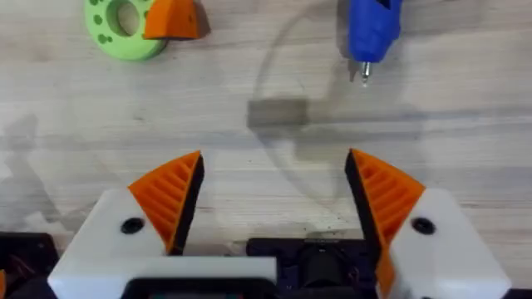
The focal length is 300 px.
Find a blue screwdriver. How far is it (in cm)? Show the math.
Position in the image: (371, 30)
Edge pixels: (346, 41), (392, 43)
Size in the image = √((392 - 346)² + (43 - 41)²) = 46 px
Physical size ≈ 4.1 cm
Distance from the camera = focal length × physical size / size in the image = 300 × 4.1 / 46 = 26.7 cm
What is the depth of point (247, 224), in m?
0.404
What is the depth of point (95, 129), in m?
0.387
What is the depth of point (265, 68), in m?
0.338
